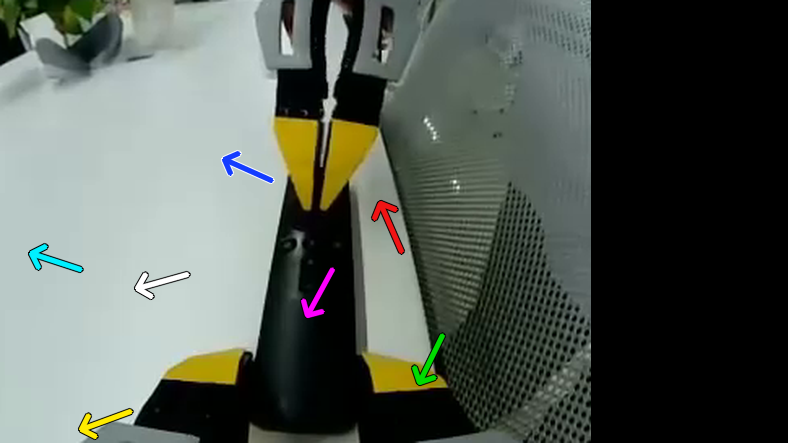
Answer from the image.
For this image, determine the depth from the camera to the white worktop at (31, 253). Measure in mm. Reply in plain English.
From the viewpoint of this photo, the white worktop at (31, 253) is 177 mm away.
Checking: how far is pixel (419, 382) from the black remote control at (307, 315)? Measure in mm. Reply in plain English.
A straight line from pixel (419, 382) to the black remote control at (307, 315) would be 64 mm long.
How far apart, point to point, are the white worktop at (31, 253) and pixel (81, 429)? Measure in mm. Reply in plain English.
Going straight from the white worktop at (31, 253) to pixel (81, 429) covers 128 mm.
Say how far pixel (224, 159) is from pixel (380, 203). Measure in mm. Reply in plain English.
distance from pixel (224, 159) to pixel (380, 203) is roughly 122 mm
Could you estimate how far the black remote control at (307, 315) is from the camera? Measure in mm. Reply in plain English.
In this image, the depth of the black remote control at (307, 315) is roughly 144 mm.
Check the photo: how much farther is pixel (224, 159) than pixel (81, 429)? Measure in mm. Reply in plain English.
How much farther pixel (224, 159) is than pixel (81, 429) from the camera: 150 mm.
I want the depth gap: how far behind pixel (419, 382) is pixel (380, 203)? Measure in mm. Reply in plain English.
With pixel (419, 382) set to zero depth, pixel (380, 203) sits at 123 mm.
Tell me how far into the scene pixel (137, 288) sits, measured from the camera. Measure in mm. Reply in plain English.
The estimated depth of pixel (137, 288) from the camera is 166 mm.
